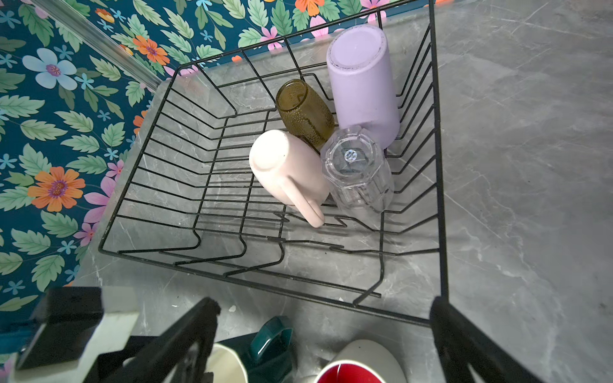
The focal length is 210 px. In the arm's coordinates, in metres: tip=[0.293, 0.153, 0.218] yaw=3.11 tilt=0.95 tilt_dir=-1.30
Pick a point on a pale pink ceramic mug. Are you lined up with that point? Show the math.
Pale pink ceramic mug: at (284, 161)
Spot straight below the gripper: (382, 295)
Gap right in the image ≈ -0.069 m
Gap up in the image ≈ 0.123 m
Image right, in the arm's axes = (cos(yaw), sin(yaw)) = (cos(3.11), sin(3.11)) = (-1.000, 0.032)
Image up, in the arm's axes = (-sin(yaw), cos(yaw)) = (-0.032, -1.000)
Move = gap right × image right + gap up × image up = -0.069 × (-1.000, 0.032) + 0.123 × (-0.032, -1.000) = (0.065, -0.125) m
Goal = tip + move = (0.293, 0.153) + (0.065, -0.125) = (0.358, 0.028) m
Distance to move = √(0.065² + (-0.125)²) = 0.141 m
Lined up (within 0.02 m)? 0.141 ≥ 0.02, so no
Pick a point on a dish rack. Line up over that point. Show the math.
Dish rack: at (218, 230)
Spot straight below the gripper: (382, 295)
Gap right in the image ≈ -0.279 m
Gap up in the image ≈ 0.098 m
Image right, in the arm's axes = (cos(yaw), sin(yaw)) = (cos(3.11), sin(3.11)) = (-1.000, 0.032)
Image up, in the arm's axes = (-sin(yaw), cos(yaw)) = (-0.032, -1.000)
Move = gap right × image right + gap up × image up = -0.279 × (-1.000, 0.032) + 0.098 × (-0.032, -1.000) = (0.276, -0.107) m
Goal = tip + move = (0.293, 0.153) + (0.276, -0.107) = (0.569, 0.046) m
Distance to move = √(0.276² + (-0.107)²) = 0.296 m
Already lined up (within 0.02 m)? 0.296 ≥ 0.02, so no
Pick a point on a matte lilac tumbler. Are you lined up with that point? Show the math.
Matte lilac tumbler: at (358, 51)
Spot straight below the gripper: (382, 295)
Gap right in the image ≈ 0.023 m (measured in the arm's xy plane; from this camera angle, the point appears left of the landing spot)
Gap up in the image ≈ 0.203 m
Image right, in the arm's axes = (cos(yaw), sin(yaw)) = (cos(3.11), sin(3.11)) = (-1.000, 0.032)
Image up, in the arm's axes = (-sin(yaw), cos(yaw)) = (-0.032, -1.000)
Move = gap right × image right + gap up × image up = 0.023 × (-1.000, 0.032) + 0.203 × (-0.032, -1.000) = (-0.029, -0.202) m
Goal = tip + move = (0.293, 0.153) + (-0.029, -0.202) = (0.264, -0.049) m
Distance to move = √((-0.029)² + (-0.202)²) = 0.204 m
Lined up (within 0.02 m)? 0.204 ≥ 0.02, so no
